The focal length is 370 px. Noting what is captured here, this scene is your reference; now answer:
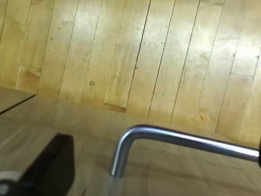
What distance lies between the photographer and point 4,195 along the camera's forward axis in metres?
0.100

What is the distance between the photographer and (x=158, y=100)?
93.2cm

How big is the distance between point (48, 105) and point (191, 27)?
40.5cm

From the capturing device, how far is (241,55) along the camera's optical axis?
36.58 inches

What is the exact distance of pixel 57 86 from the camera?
0.919 m

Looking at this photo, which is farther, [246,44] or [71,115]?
[246,44]

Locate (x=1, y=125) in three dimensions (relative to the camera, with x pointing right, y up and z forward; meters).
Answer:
(-0.088, -0.018, 0.242)

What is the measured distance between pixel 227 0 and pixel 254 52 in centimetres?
14.0

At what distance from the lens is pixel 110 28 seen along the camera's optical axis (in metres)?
0.908

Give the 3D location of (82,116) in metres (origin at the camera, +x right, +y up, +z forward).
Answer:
(-0.095, -0.036, 0.714)

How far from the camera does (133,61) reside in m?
0.919

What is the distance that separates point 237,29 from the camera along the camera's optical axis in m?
0.922

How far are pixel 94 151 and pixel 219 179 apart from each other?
0.267ft

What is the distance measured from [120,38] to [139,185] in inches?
29.36

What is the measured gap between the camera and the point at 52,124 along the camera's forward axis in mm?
580

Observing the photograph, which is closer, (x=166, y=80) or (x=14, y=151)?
(x=14, y=151)

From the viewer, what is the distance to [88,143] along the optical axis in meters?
0.246

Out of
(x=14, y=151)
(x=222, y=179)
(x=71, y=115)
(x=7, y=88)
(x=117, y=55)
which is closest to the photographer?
(x=14, y=151)

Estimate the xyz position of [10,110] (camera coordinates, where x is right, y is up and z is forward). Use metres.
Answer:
(-0.205, -0.022, 0.610)

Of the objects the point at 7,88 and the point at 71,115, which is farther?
the point at 7,88

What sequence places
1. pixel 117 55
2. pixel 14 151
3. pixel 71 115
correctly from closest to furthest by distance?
pixel 14 151 < pixel 71 115 < pixel 117 55

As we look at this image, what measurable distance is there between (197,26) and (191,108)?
0.202m

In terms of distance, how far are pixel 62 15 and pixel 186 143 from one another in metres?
0.768
